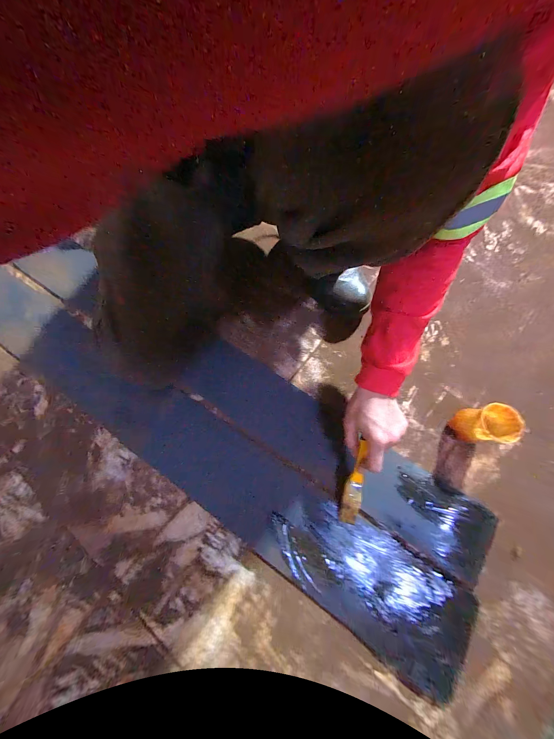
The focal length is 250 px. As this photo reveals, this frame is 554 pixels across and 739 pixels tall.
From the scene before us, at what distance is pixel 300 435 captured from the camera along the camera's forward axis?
44.8cm

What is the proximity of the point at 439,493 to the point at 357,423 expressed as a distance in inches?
8.15

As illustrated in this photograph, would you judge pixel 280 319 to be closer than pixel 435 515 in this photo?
No

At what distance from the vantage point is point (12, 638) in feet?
1.159

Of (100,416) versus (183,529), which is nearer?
(183,529)

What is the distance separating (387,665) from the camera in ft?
1.149

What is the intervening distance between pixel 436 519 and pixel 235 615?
339mm

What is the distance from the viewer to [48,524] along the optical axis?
1.337ft

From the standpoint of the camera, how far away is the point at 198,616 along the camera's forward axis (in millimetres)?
363

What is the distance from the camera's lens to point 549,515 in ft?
1.328

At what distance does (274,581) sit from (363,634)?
5.82 inches

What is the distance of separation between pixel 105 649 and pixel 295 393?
467mm

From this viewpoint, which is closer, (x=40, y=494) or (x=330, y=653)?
(x=330, y=653)

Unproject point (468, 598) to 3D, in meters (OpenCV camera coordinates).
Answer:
(0.287, 0.342, 0.369)

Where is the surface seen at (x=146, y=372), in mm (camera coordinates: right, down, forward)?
(-244, 6, 464)

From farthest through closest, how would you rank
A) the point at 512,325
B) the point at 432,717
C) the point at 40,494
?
the point at 512,325
the point at 40,494
the point at 432,717

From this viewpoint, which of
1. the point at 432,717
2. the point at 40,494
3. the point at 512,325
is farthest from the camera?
the point at 512,325

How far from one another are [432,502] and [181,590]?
41.6cm

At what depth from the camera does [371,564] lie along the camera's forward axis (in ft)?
1.262

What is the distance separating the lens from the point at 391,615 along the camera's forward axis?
1.206ft

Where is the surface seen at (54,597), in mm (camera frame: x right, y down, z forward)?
(-332, 340, 368)

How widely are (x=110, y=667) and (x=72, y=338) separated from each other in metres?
0.522

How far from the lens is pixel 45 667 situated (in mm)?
342
